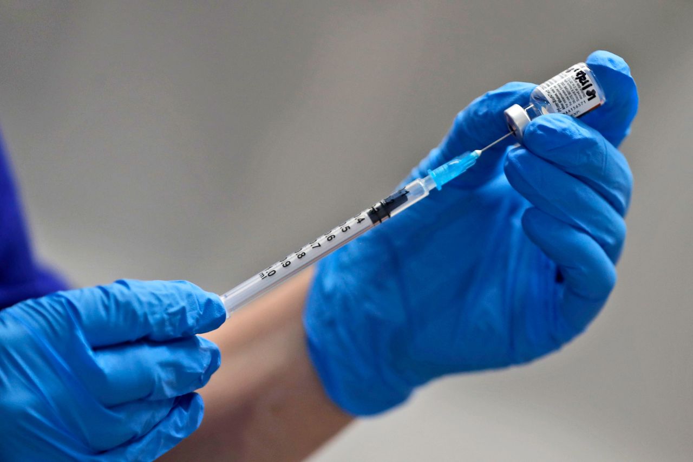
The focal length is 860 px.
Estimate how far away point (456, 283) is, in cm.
32.6
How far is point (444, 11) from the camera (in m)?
0.428
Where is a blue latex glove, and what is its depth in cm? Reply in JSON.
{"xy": [482, 254], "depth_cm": 32.5}
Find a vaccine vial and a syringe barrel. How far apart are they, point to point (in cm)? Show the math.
Vaccine vial: at (559, 98), depth ≈ 27.1 cm
Syringe barrel: at (325, 244), depth ≈ 29.0 cm
Difference across the image ≈ 8.7 cm
Depth difference = 29.0 - 27.1 = 1.9 cm
Distance = sqrt(difference across the image^2 + depth difference^2) = sqrt(8.7^2 + 1.9^2) = 8.9 cm
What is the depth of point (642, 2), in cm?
38.0
